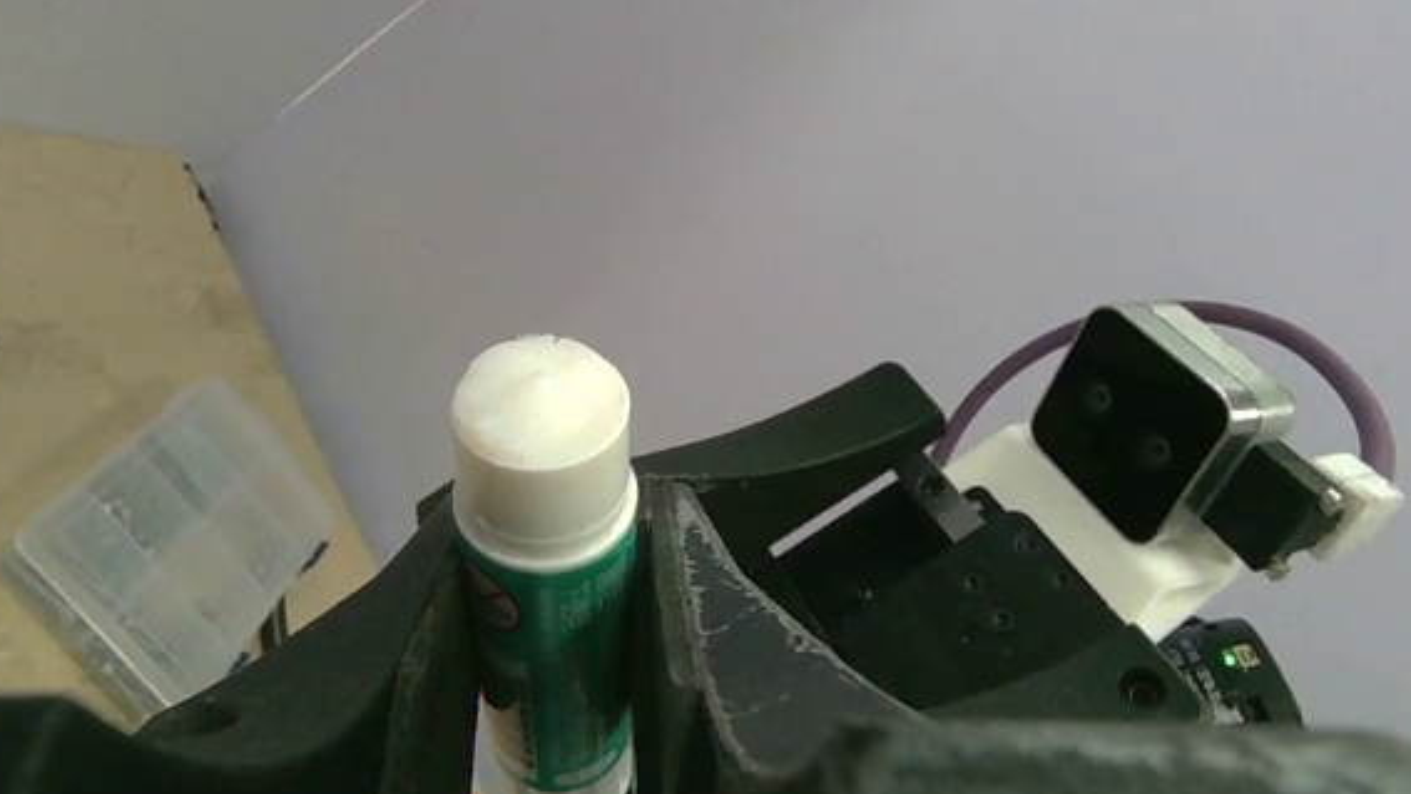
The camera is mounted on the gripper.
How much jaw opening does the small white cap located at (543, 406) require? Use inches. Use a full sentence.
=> A grasp on the small white cap located at (543, 406) requires a jaw opening of about 0.6in.
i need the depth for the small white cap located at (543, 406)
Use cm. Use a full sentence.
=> Looking through the camera, the small white cap located at (543, 406) is about 10.4cm away.
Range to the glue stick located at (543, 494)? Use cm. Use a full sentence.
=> The camera is separated from the glue stick located at (543, 494) by 10.3cm.
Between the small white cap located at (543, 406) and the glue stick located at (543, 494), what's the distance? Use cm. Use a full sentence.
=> The segment joining the small white cap located at (543, 406) and the glue stick located at (543, 494) has a length of 0.8cm.
